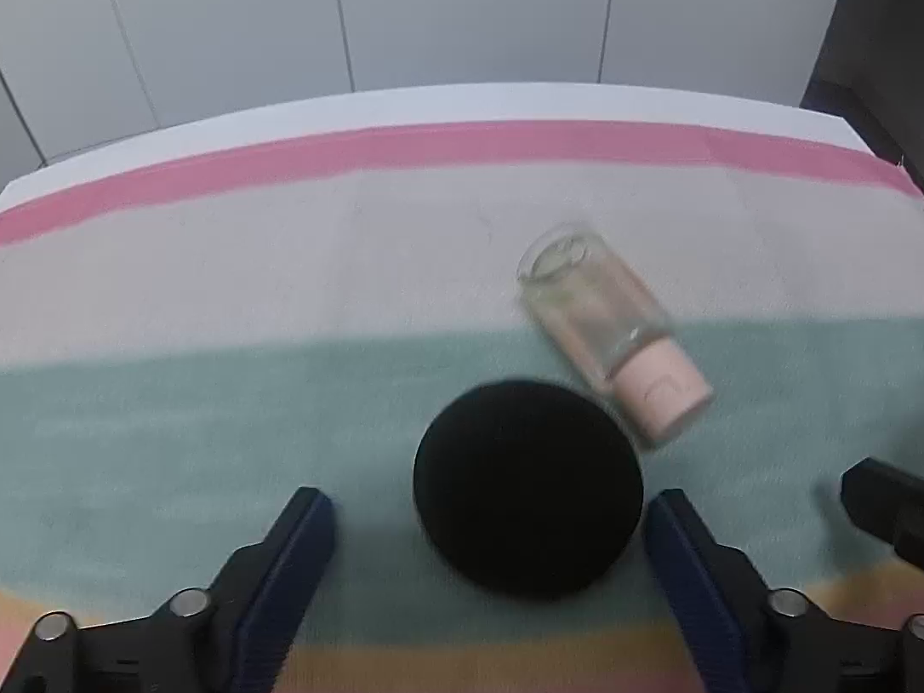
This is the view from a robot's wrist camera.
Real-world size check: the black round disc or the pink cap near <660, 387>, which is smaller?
the pink cap
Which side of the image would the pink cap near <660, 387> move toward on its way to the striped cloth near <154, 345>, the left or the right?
left
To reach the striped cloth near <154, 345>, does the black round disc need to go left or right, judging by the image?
left
